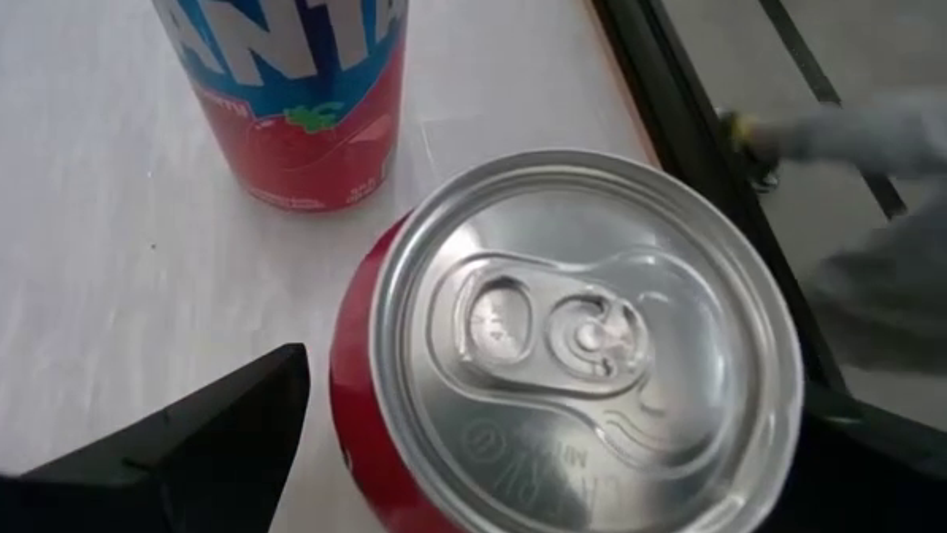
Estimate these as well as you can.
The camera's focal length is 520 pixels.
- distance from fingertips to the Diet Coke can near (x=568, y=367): 5 cm.
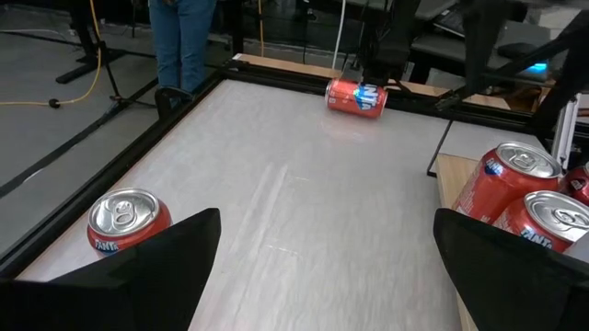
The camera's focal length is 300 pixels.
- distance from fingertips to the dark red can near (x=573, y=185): 29 cm.
